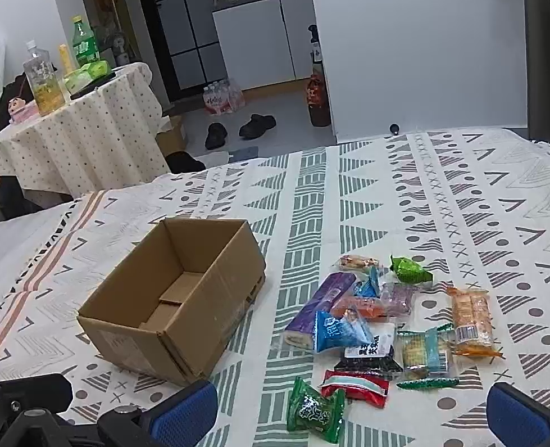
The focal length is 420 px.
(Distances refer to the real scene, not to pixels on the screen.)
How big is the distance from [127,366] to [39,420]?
0.428 metres

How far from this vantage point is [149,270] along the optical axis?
576 millimetres

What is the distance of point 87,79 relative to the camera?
43.74 inches

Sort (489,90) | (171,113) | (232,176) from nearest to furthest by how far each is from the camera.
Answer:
(232,176)
(489,90)
(171,113)

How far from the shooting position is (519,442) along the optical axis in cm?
8.7

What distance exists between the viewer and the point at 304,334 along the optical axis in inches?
17.33

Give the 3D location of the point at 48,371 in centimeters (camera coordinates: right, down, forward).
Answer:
(-34.8, 20.1, 53.1)

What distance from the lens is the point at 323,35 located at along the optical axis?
1607mm

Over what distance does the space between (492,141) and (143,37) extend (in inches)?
132.31

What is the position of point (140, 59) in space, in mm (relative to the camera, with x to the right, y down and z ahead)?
(-1214, -1445, 3349)

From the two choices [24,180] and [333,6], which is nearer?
[24,180]

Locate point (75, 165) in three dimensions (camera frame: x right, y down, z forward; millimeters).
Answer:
(-580, -181, 1110)

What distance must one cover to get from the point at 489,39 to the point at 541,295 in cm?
149.2

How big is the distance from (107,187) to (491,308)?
109.1cm

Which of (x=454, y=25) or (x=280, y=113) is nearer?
(x=454, y=25)

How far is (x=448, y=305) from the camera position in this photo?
44.8cm

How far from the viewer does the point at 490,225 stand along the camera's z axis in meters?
0.546

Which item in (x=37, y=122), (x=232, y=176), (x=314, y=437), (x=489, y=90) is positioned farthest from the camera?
(x=489, y=90)

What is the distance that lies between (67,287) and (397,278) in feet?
1.966

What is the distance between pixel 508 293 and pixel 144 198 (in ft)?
2.606

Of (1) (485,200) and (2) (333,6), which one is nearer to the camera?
(1) (485,200)

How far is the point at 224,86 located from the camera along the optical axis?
287.1 cm

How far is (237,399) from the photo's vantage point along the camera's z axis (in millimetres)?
420
